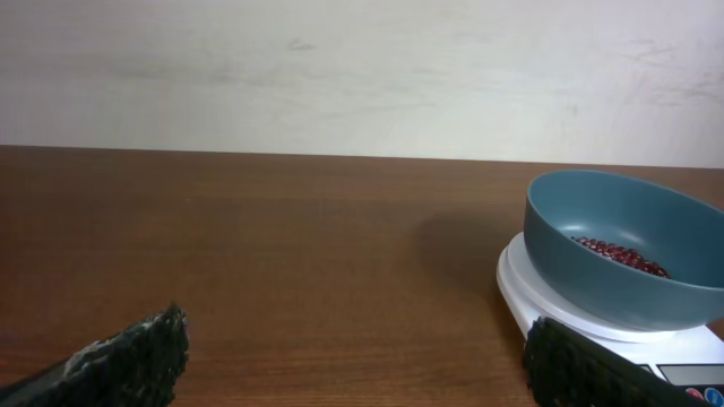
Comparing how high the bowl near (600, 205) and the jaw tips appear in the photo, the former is higher.
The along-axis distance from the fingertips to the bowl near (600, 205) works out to 0.26 meters.
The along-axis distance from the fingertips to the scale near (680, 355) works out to 0.13 meters.
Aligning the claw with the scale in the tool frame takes 0.24 meters right and 0.15 meters down.
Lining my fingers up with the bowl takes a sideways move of 0.24 meters right.
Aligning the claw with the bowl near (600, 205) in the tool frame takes 0.24 meters right and 0.09 meters down.
